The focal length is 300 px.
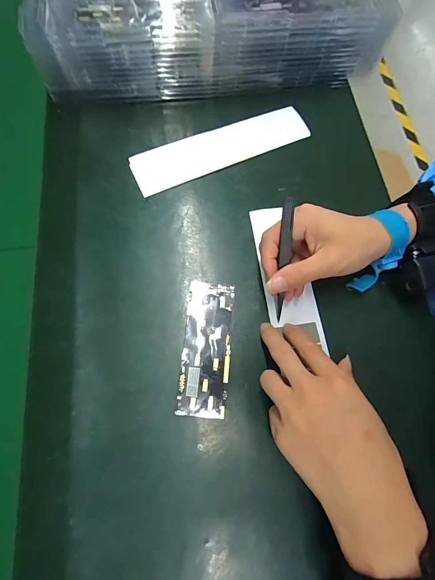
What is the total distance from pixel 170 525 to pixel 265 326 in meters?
0.18

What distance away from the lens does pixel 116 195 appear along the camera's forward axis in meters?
0.34

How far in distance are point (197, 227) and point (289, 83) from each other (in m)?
0.23

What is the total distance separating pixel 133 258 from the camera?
0.31 meters

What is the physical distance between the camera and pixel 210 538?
0.799 feet

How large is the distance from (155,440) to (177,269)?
16.0cm

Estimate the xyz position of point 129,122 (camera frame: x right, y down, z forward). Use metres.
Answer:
(-0.109, -0.207, 0.375)

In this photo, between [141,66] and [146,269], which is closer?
[146,269]

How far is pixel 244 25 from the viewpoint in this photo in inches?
12.99

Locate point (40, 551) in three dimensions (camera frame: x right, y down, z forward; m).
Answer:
(-0.136, 0.200, 0.233)

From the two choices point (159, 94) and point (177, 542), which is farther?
point (159, 94)

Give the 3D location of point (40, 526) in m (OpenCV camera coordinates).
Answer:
(-0.138, 0.185, 0.237)

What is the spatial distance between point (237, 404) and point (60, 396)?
15.8cm

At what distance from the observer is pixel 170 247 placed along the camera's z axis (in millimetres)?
320

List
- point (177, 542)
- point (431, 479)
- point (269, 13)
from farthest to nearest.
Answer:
point (269, 13) → point (431, 479) → point (177, 542)

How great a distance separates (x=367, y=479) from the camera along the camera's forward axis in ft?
0.62

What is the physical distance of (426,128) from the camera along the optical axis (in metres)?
1.31

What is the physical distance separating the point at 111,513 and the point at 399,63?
2294 millimetres

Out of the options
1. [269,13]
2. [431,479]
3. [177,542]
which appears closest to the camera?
[177,542]

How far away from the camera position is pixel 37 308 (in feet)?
0.95

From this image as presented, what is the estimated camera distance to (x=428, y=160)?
4.161ft

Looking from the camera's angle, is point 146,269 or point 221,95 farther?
point 221,95

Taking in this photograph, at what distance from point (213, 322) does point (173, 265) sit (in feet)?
0.24
